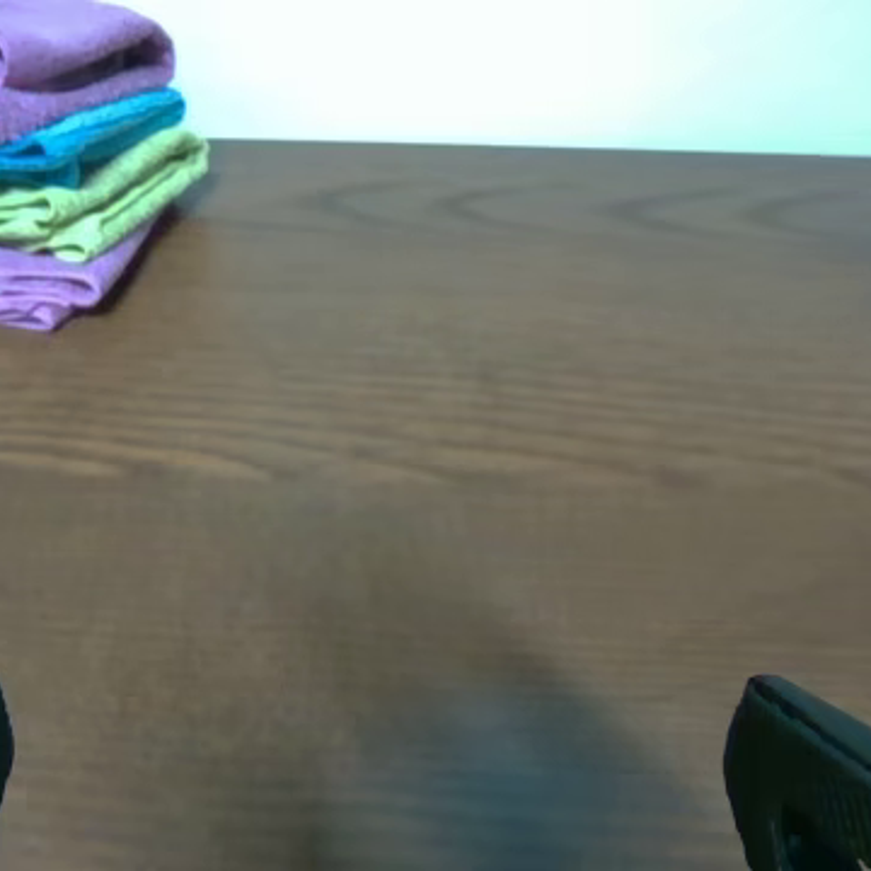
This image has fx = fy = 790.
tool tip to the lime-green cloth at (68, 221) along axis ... 33.4 centimeters
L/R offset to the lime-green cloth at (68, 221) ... Left 14.9 centimeters
